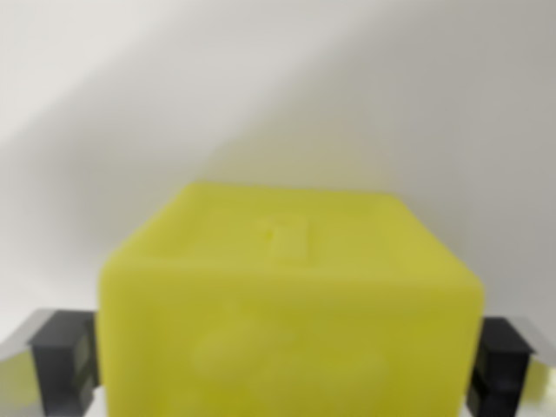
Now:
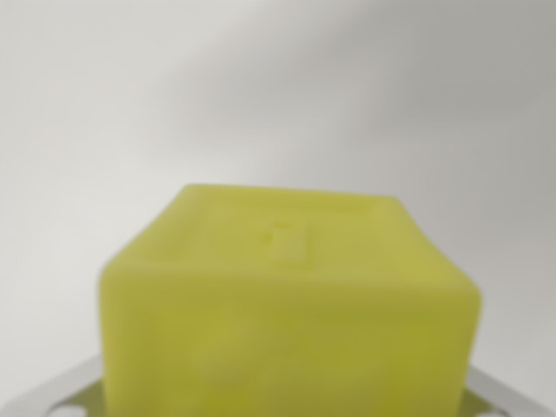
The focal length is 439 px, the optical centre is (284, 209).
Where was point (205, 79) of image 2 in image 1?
[103, 78]
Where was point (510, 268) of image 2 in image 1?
out of view
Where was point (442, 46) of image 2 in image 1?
out of view
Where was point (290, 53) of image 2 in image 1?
[291, 20]
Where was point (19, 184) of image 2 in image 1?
out of view
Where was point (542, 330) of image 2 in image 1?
out of view
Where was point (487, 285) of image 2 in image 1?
out of view
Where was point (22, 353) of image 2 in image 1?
out of view
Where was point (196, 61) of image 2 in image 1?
[82, 38]
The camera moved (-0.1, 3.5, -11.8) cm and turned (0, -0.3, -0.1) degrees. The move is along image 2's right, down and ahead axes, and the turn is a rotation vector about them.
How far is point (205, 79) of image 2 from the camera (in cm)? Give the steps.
Same point in image 1: (103, 78)
Lens distortion: small
With the camera's turn undone = (103, 78) rotated by (0, 0.3, 0.1) degrees = (106, 78)
Shift in x = 106 − 205 = -99 px
Pixels from centre = 106 − 284 = -178 px
Depth = (focal length × move right − pixels from centre × move ahead) / shift = (439 × (-0.1) − (-178) × (-11.8)) / (-99) = (-43.9 − 2100.4) / (-99) = -2144.3 / (-99) = 21.7 cm
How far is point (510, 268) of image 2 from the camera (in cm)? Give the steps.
Same point in image 1: out of view, so can't triangulate
Estimated depth ≈ 25.1 cm
